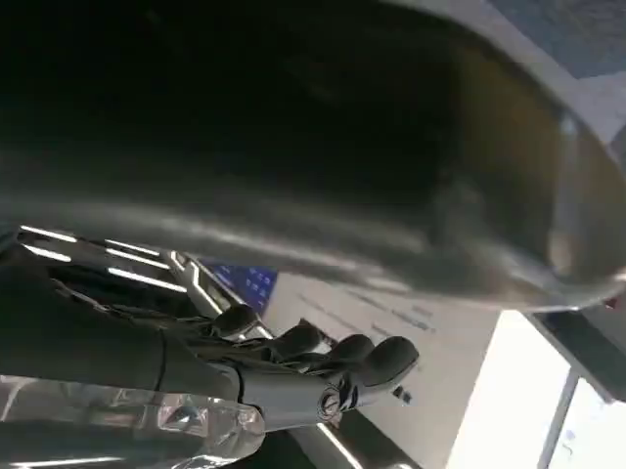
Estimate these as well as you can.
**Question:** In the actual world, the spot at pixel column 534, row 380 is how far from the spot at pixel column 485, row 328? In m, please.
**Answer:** 0.551 m

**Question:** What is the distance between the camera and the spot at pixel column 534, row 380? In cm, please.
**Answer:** 277.5 cm

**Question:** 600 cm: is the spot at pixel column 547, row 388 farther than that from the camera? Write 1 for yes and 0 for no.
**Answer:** 0

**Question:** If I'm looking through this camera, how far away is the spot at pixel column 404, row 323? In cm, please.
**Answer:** 312.2 cm

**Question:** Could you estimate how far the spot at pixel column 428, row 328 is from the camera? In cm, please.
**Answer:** 293.9 cm

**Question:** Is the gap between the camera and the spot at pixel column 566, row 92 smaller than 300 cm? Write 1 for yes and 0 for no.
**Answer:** 1

